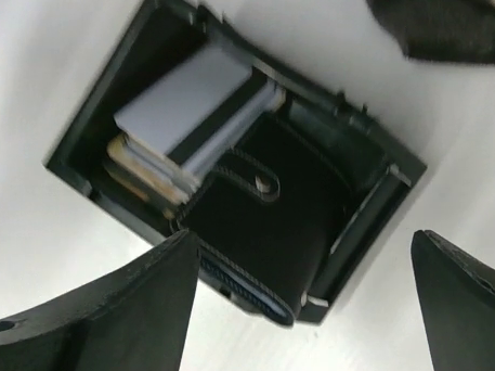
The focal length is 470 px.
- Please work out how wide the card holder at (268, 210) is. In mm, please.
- 80 millimeters
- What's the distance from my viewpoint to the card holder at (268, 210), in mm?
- 254 millimeters
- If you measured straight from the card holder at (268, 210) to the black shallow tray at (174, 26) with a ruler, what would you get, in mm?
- 117 millimeters
